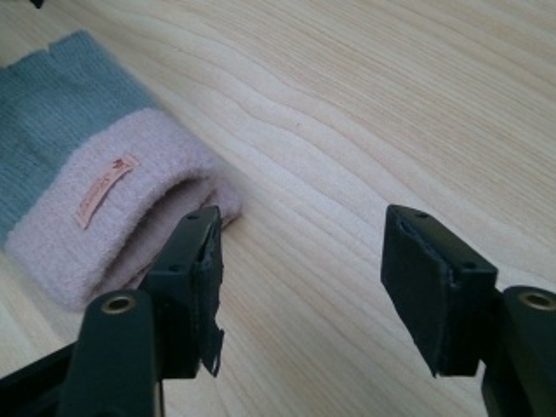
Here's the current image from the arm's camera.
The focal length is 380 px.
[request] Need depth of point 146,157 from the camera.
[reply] I'd say 14.2 cm.
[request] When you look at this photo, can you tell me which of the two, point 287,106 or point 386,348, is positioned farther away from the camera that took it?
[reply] Point 287,106, I'd say.
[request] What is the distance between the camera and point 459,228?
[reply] Its depth is about 16.6 cm.
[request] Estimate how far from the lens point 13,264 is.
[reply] Roughly 17.0 cm.
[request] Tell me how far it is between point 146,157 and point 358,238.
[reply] Estimated: 9.4 cm.
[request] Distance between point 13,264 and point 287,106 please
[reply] Best guess: 15.3 cm.
